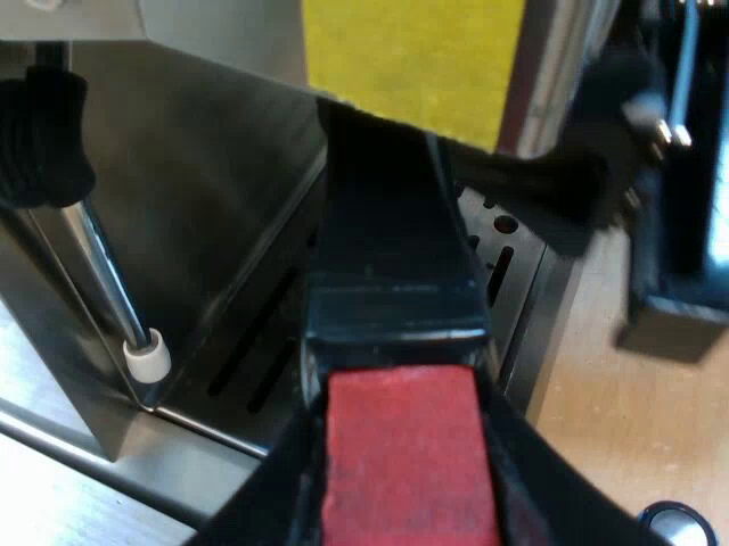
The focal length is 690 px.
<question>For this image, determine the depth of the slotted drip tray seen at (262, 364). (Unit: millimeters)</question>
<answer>257</answer>
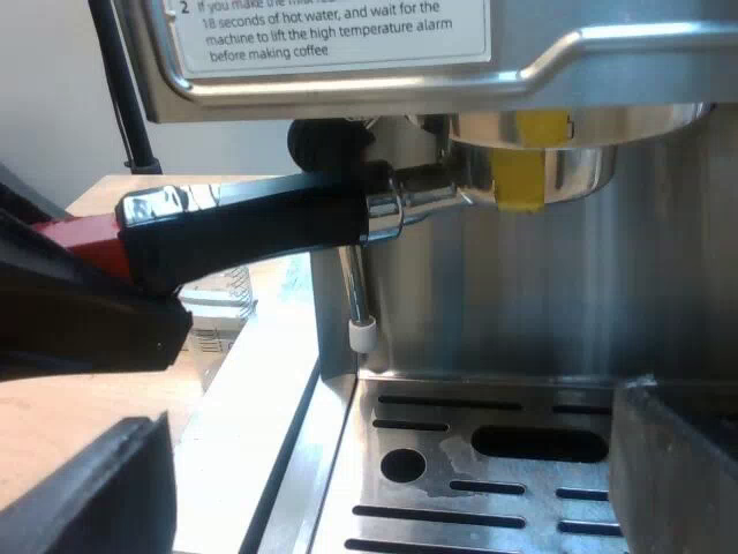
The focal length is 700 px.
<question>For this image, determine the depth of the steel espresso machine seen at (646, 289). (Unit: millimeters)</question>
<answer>300</answer>
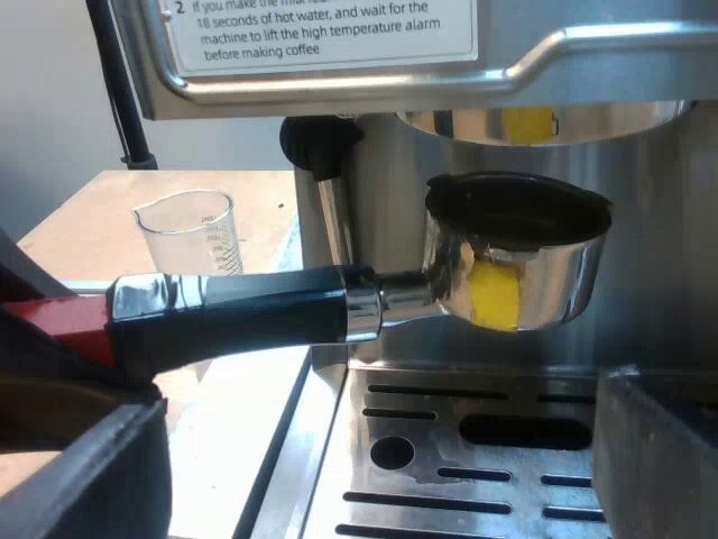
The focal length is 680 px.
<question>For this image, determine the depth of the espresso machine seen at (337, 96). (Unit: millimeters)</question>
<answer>159</answer>
